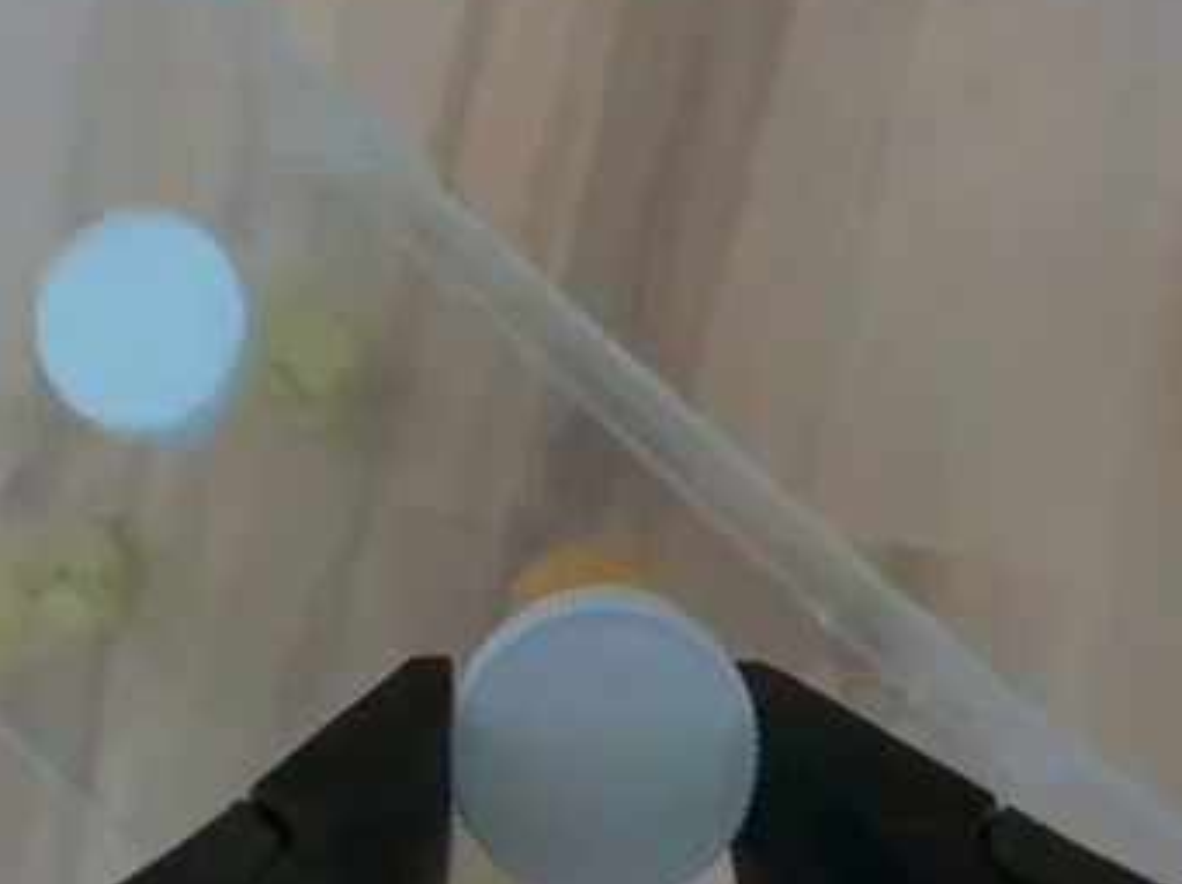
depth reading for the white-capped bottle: 10 cm
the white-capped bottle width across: 3 cm
